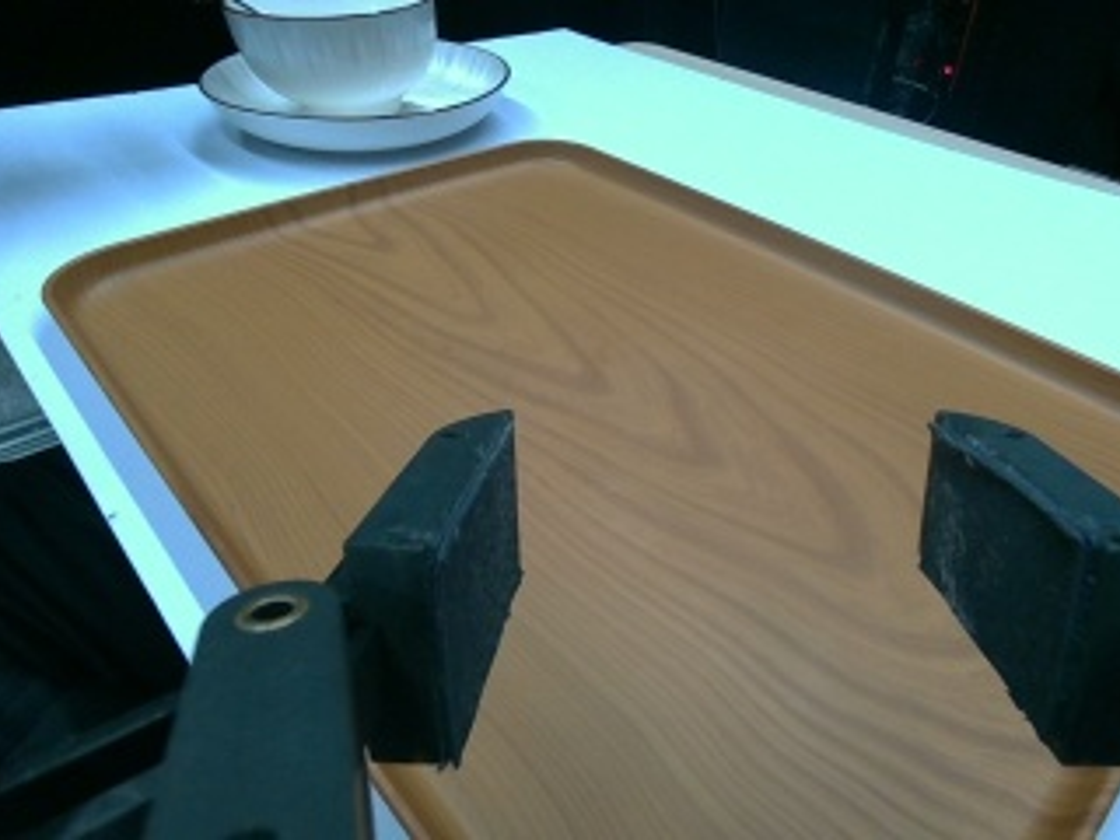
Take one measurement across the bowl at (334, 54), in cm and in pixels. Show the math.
True size: about 9.8 cm
Opposite edges: (243, 57), (428, 57)
Apparent size = 428 - 243 = 185 px
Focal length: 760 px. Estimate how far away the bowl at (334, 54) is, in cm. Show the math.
Depth = focal length * true size / apparent size = 760 * 9.8 / 185 = 40.3 cm
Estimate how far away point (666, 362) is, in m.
0.28
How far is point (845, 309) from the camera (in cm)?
32.0
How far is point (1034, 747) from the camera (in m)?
0.17
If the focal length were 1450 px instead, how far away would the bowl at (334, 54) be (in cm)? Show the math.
Depth = focal length * true size / apparent size = 1450 * 9.8 / 185 = 76.8 cm
